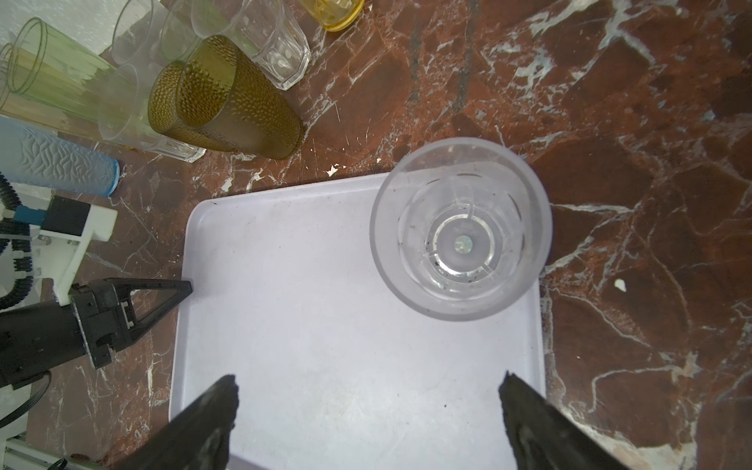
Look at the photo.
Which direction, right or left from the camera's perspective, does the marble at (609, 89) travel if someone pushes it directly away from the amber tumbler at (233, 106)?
right
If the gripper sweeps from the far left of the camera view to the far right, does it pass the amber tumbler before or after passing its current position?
before
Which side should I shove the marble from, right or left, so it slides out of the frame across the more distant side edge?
right
